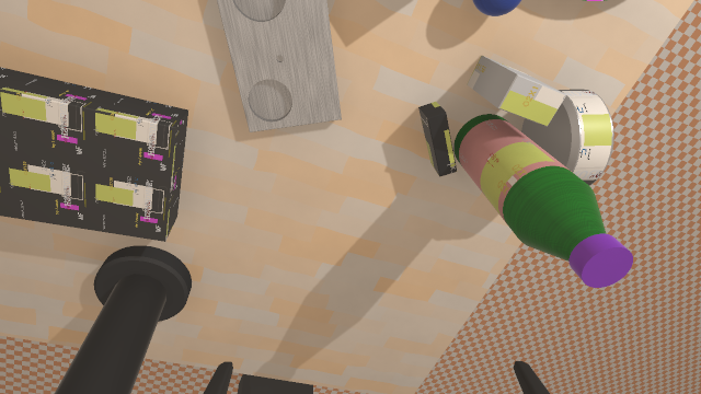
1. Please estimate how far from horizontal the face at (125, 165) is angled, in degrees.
0°.
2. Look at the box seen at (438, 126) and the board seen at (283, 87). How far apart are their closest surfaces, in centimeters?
7.0 cm.
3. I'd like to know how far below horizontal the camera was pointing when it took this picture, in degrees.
59°.
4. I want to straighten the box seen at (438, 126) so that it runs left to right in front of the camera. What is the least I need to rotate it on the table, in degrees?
73°.
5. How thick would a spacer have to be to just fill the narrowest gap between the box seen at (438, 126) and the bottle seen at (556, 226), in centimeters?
0.8 cm.
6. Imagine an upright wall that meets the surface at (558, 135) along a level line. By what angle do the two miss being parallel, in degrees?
0°.
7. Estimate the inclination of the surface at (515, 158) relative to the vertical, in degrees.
0°.
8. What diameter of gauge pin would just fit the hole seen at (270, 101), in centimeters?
3.6 cm.
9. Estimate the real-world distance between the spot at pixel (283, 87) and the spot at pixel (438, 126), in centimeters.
13.5 cm.
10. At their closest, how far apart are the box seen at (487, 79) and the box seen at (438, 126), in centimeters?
3.0 cm.
